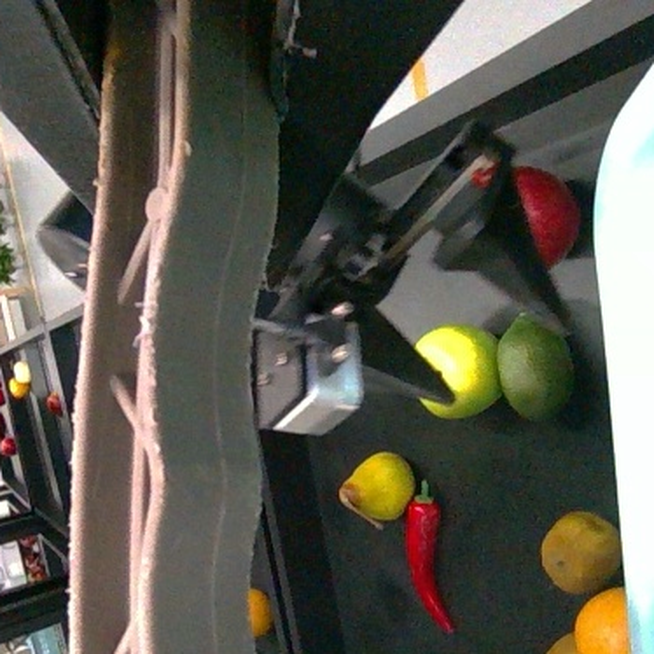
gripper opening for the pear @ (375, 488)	7.6 centimeters.
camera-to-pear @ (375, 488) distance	72.1 centimeters.
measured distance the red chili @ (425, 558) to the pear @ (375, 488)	9.1 centimeters.
